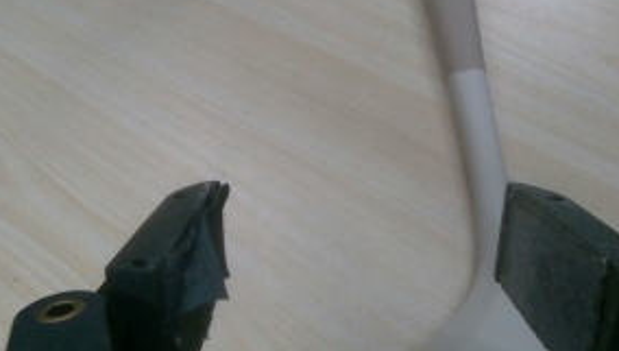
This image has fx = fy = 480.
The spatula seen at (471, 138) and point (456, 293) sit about 0.06 metres from each other.
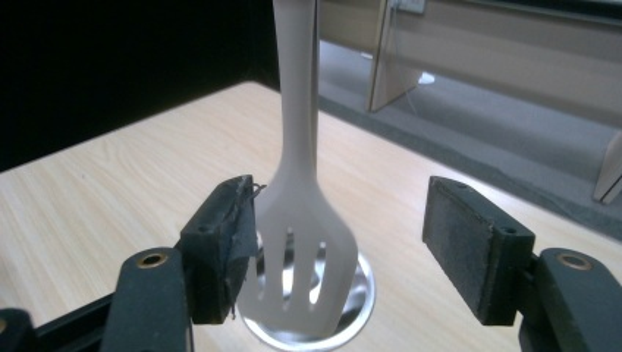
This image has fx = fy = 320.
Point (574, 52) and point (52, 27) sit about 1.74 metres from each other.
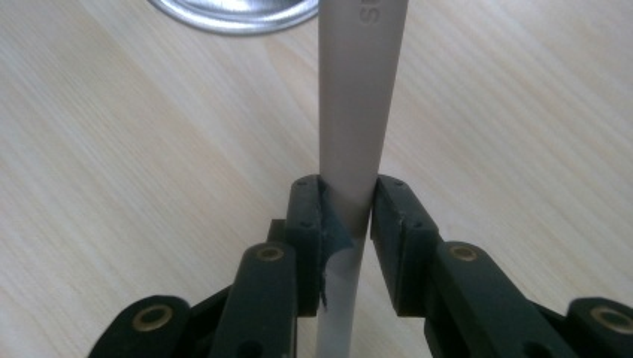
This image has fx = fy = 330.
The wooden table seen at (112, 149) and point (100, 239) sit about 0.05 metres from each other.
